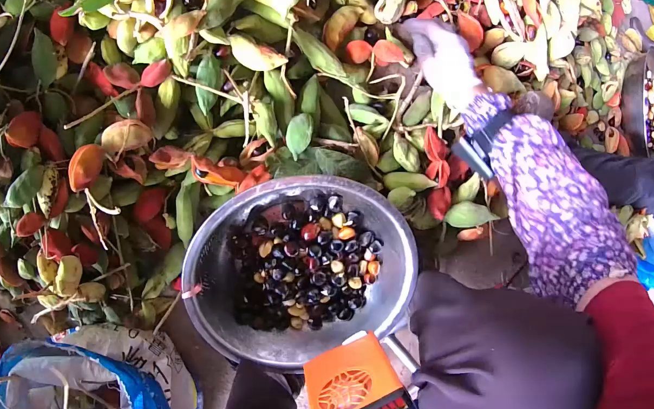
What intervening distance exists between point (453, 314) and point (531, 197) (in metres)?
0.15

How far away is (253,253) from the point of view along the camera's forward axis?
524 mm

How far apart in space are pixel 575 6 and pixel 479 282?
599 millimetres

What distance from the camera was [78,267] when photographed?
0.39 metres

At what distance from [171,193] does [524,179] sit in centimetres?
49.9

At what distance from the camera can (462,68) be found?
37.6 cm

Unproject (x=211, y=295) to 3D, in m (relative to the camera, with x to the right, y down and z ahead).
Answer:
(-0.180, 0.145, 0.488)

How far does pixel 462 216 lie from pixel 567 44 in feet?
1.21

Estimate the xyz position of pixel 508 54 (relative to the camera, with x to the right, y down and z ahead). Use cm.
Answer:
(30.5, -24.6, 45.6)

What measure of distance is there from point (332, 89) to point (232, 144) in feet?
0.60

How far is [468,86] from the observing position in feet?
1.24

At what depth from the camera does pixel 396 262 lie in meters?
0.52

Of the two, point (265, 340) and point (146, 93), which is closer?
point (146, 93)

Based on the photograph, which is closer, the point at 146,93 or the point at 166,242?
the point at 146,93

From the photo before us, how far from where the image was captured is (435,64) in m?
0.39

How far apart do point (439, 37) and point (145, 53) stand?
1.257ft

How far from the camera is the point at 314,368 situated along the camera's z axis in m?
0.32

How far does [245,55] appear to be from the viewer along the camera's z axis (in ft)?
1.29

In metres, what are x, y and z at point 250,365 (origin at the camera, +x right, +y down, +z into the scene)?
(-0.125, 0.265, 0.492)

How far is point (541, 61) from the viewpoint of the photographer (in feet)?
1.45
